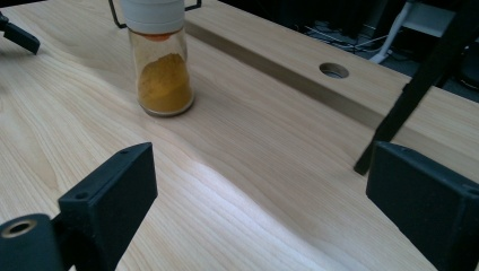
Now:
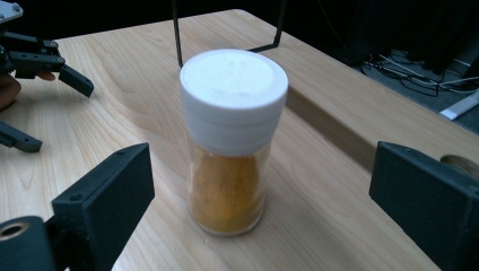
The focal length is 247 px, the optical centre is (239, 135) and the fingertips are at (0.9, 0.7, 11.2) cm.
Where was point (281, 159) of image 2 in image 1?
[206, 75]
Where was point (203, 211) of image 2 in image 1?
[150, 96]
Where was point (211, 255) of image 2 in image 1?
[160, 128]
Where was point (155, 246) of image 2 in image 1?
[118, 129]
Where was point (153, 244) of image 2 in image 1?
[116, 128]
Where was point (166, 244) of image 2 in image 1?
[127, 127]
